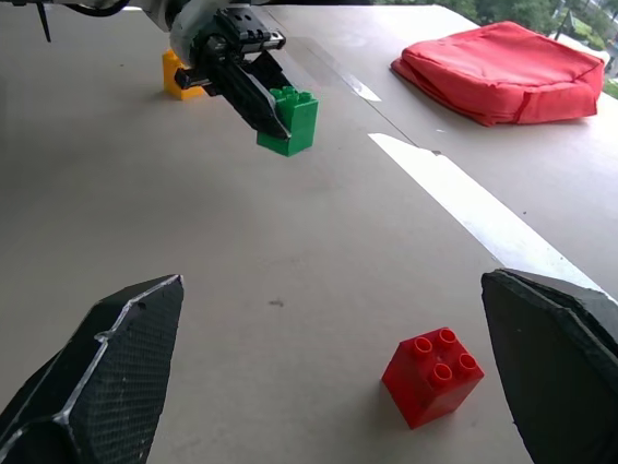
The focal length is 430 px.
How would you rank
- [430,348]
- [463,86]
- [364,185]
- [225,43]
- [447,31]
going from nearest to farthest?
[430,348]
[225,43]
[364,185]
[463,86]
[447,31]

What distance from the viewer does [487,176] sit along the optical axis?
39.8cm

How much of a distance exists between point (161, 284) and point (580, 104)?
0.555 m

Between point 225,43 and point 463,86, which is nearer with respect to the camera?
point 225,43

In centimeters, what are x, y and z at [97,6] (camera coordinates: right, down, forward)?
(-16.4, -17.6, 32.9)

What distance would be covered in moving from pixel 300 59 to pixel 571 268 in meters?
0.394

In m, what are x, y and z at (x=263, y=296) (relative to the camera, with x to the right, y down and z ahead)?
(-0.028, 0.040, 0.262)

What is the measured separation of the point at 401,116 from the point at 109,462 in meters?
0.452

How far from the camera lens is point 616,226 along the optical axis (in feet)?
1.202

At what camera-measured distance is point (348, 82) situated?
51.5cm

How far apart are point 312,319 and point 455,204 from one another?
0.176 meters

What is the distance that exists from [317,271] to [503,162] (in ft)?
0.813

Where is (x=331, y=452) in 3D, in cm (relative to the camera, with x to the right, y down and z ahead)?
(1.1, 10.4, 19.9)

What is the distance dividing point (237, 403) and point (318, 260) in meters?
0.112

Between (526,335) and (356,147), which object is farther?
(356,147)

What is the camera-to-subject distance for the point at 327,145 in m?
0.402

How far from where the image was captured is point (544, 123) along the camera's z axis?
497 millimetres

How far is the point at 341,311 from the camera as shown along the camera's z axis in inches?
10.30

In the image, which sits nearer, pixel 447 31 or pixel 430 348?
pixel 430 348

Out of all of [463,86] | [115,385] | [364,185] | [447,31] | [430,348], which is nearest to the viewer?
[115,385]

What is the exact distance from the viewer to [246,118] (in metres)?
0.316

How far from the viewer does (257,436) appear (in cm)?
20.0

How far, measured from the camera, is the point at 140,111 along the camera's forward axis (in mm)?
404
